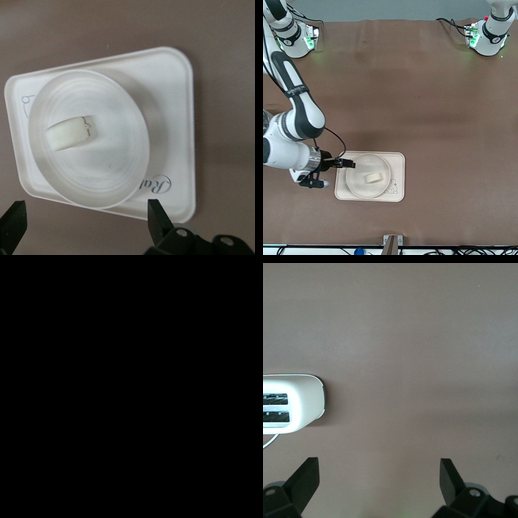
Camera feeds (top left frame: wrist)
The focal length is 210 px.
Prompt: How far above or below the gripper's pointing line is the bun @ x=68, y=134 in the wrist camera image, in cm? Leave out the unit. Count down as positive.
Response: -3.6

Prompt: Along the approach direction, how far must the gripper still advance to reach the plate @ x=110, y=175, in cm? Leave out the unit.
Response: 13.5

Prompt: Q: in the gripper frame, how should the end effector translate to align with the tray @ x=168, y=84, in cm? Leave out the unit. Positive means right and down.
Response: (9.1, -10.1)

Prompt: Am I to the right of the bun @ x=68, y=134, meaning I should slide left? Write 1 for yes and 0 for no.
Response: 1

Prompt: Is the plate @ x=110, y=175 to the gripper's left or to its right?
Response: right

Prompt: Going 7 centimeters along the direction the fingers point: short of the bun @ x=68, y=134 still? Write 1 for yes and 0 for no.
Response: 1

